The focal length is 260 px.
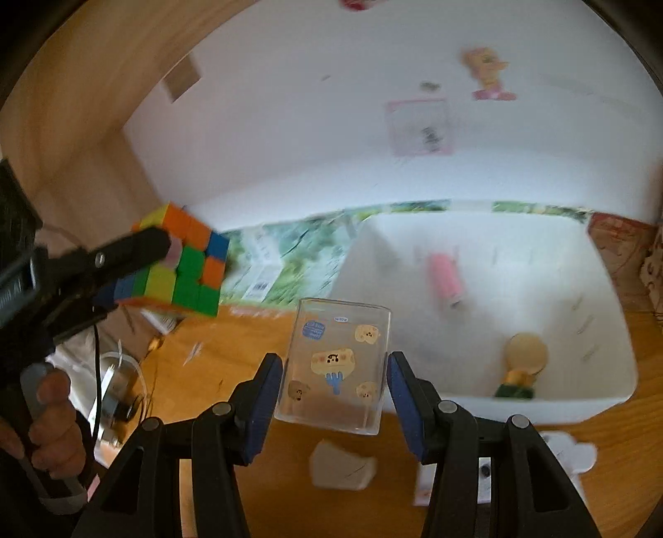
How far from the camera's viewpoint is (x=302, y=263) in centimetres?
47.0

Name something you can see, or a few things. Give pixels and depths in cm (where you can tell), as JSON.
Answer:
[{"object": "wooden desk", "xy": [233, 355], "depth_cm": 37.1}, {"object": "cube", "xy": [182, 266], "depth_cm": 11.4}, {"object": "small round-topped bottle", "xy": [522, 364], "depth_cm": 20.6}, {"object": "white bin", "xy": [497, 397]}, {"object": "pink tube", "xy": [445, 279], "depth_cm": 31.5}]

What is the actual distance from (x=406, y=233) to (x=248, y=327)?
288 mm

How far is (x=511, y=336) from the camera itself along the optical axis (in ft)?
0.809

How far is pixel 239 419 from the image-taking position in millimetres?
73

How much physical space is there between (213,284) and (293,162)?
10.16 inches

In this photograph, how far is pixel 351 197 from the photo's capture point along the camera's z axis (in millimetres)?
337

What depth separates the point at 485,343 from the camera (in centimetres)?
25.4

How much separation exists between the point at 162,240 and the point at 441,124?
11.19 inches

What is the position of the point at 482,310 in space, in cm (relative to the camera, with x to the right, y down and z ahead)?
(18.5, 2.2, 28.4)

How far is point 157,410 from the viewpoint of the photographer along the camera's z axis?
0.333 meters

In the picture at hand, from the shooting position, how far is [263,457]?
24.4cm

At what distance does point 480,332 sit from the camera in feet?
0.873

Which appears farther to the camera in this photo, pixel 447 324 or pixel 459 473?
pixel 447 324

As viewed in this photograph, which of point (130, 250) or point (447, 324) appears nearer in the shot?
point (130, 250)

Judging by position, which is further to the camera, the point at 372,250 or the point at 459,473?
the point at 372,250

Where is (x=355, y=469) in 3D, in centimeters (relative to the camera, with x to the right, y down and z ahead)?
(1.7, 16.0, 19.1)

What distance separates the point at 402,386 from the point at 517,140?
0.957ft
